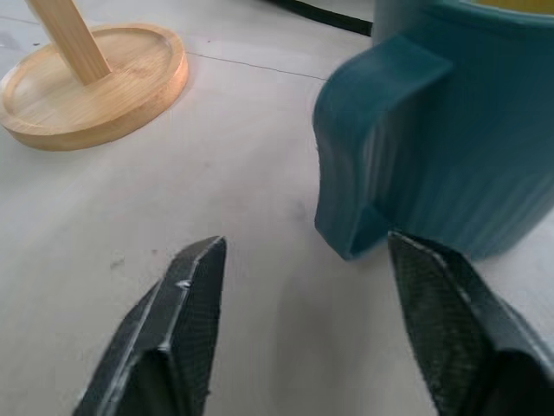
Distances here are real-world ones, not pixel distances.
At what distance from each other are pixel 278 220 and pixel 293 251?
18mm

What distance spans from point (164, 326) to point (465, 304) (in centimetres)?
5.6

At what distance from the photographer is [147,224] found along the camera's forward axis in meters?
0.157

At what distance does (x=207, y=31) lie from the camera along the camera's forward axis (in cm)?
26.3

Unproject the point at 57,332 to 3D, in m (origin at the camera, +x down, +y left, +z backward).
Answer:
(0.048, 0.083, -0.131)

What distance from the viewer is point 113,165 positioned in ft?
0.605

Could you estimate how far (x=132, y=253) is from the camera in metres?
0.148

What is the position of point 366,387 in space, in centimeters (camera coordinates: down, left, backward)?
(5.5, -2.9, -10.3)

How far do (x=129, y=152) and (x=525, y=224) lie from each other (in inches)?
7.26

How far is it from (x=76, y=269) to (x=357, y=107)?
0.135 metres

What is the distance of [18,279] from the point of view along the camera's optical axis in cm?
14.7

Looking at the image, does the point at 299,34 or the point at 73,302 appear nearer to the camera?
the point at 73,302

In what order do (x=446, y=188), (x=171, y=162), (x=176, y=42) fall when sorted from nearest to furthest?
(x=446, y=188), (x=171, y=162), (x=176, y=42)

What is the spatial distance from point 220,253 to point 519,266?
4.34 inches

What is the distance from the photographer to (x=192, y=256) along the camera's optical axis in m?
0.079

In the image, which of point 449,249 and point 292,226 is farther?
point 292,226

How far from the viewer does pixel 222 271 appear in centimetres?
9.7

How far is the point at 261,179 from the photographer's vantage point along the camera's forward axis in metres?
0.164

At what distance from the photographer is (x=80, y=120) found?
19.3cm

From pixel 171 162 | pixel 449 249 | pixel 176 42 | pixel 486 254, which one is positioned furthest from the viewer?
pixel 176 42

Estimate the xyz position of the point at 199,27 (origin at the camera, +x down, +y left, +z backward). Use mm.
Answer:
(-142, 58, -267)

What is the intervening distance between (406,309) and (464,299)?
1.06 inches

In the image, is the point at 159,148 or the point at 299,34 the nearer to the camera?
the point at 159,148
